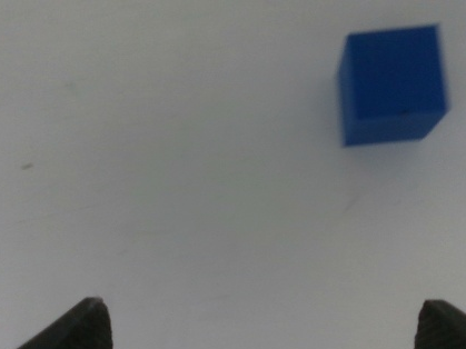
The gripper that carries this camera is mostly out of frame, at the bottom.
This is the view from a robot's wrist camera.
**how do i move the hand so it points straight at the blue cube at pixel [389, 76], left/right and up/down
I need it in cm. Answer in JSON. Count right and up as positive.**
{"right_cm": 7.7, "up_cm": 3.8}

